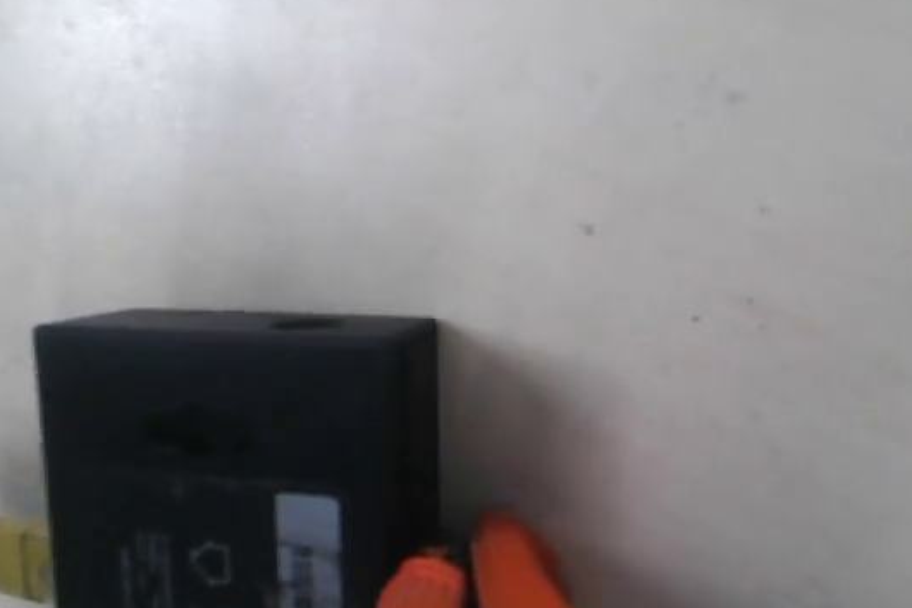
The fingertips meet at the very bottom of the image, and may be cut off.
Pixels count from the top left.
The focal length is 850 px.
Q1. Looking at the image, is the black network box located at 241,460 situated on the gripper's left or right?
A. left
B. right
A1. A. left

